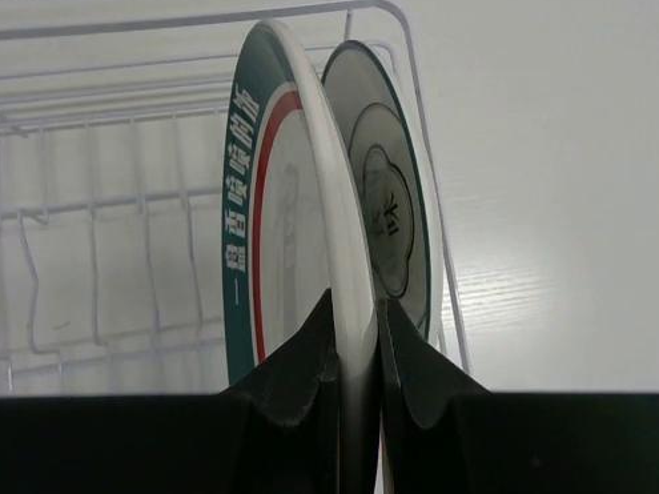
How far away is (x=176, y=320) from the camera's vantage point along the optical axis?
394mm

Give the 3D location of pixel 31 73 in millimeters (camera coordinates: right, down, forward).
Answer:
(-227, -132, 409)

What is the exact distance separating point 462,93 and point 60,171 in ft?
1.055

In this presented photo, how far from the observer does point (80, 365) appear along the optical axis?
15.20 inches

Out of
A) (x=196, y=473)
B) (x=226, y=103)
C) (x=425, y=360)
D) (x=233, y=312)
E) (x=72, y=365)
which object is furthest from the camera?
(x=226, y=103)

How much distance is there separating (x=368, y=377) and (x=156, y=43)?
393 millimetres

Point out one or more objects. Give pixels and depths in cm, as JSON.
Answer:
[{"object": "teal-rimmed white plate", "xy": [298, 200], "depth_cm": 20.4}]

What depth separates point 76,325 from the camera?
39.0 centimetres

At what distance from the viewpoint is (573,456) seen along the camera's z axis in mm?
31

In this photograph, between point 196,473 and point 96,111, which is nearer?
point 196,473

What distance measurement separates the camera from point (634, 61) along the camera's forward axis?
0.441m

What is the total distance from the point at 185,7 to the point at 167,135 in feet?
0.361

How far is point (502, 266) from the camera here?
41.1 centimetres

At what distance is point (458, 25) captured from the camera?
437 millimetres

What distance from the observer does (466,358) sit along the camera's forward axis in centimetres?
39.6

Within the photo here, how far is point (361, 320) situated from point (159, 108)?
1.169 feet

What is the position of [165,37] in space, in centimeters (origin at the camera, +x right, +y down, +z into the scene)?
(-13.1, -16.7, 42.2)

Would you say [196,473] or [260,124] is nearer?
[196,473]
